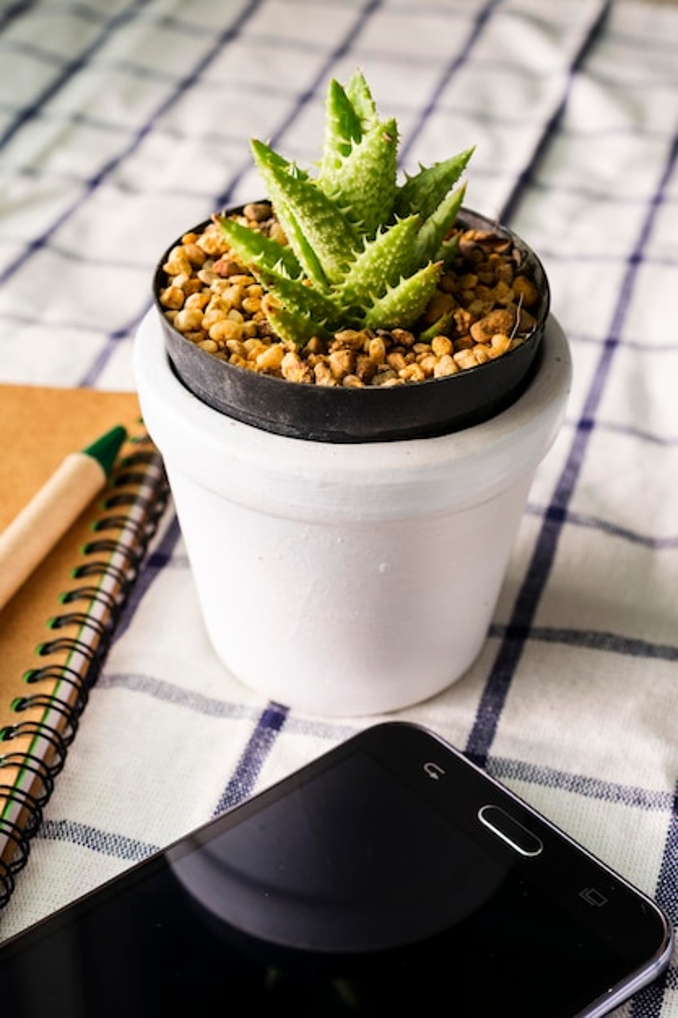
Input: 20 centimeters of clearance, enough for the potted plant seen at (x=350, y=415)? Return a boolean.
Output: True
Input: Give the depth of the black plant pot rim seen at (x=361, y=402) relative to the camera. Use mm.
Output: Around 364 millimeters.
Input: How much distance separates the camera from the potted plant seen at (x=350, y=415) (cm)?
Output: Looks like 36.6 centimeters.
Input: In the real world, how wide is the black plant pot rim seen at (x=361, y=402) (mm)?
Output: Around 66 millimeters across.
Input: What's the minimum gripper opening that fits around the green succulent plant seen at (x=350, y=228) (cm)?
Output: About 4.8 centimeters, judging by the image.
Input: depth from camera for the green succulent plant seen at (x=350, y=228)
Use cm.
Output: Its depth is about 37.9 centimeters.
